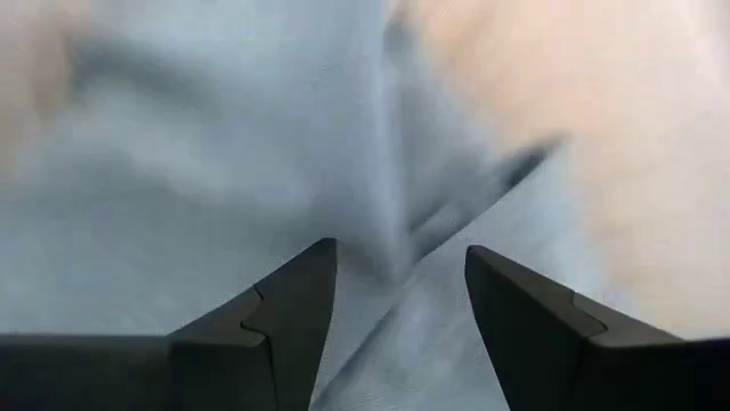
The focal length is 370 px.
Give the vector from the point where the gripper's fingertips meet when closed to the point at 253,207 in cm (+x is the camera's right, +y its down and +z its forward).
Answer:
(-5.0, -1.8, 2.5)

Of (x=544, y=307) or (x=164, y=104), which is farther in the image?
(x=164, y=104)

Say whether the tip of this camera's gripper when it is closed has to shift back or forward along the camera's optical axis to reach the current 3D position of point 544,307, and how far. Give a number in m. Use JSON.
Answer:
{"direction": "back", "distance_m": 0.041}

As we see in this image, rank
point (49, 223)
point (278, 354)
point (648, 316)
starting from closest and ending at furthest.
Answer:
point (278, 354) → point (49, 223) → point (648, 316)

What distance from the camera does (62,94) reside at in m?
0.129

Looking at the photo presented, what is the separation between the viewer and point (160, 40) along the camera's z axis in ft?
0.437

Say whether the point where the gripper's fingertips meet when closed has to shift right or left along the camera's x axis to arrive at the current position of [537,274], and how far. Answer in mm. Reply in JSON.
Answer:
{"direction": "right", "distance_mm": 29}

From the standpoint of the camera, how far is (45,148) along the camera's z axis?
0.406 ft

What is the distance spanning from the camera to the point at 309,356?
8.5 centimetres

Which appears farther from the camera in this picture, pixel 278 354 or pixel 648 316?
pixel 648 316

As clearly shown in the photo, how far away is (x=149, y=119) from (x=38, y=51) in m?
0.045

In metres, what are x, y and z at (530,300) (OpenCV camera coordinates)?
(0.033, 0.019, 0.073)

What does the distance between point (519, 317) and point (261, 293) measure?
5.3cm

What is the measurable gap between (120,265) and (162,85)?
66 millimetres

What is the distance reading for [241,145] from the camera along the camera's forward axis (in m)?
0.137

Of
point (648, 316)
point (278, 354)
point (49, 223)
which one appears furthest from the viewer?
point (648, 316)

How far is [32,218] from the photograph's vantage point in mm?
119

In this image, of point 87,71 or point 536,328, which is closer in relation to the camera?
point 536,328

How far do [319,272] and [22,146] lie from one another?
0.115 meters

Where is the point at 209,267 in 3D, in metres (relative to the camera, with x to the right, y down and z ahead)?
(-0.054, 0.022, 0.130)

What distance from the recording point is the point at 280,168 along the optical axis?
0.138 meters

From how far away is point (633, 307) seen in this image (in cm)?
18.1

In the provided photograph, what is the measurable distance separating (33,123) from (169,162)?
0.046 meters

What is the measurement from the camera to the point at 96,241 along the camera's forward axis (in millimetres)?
124

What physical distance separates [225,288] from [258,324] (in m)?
0.075

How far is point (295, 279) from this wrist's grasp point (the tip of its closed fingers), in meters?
0.038

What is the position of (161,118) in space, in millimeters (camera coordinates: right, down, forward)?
(-74, -32, 134)
